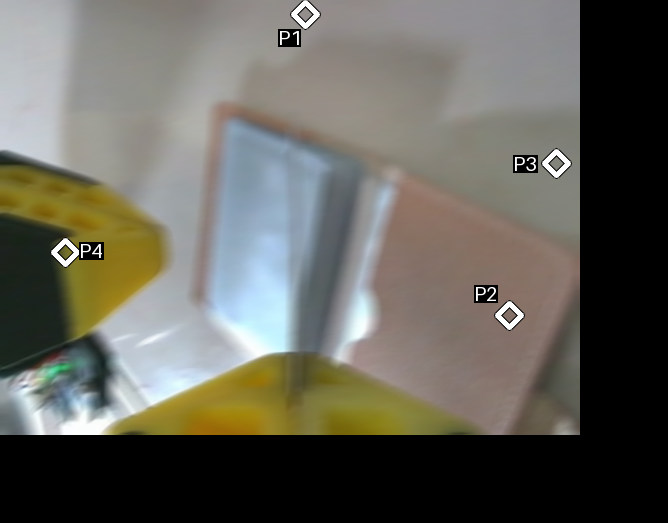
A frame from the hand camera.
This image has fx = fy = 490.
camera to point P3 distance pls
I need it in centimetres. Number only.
12
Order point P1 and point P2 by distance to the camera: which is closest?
point P2
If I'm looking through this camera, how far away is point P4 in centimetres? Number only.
14
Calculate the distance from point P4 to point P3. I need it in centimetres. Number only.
14
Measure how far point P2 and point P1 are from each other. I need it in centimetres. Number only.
12
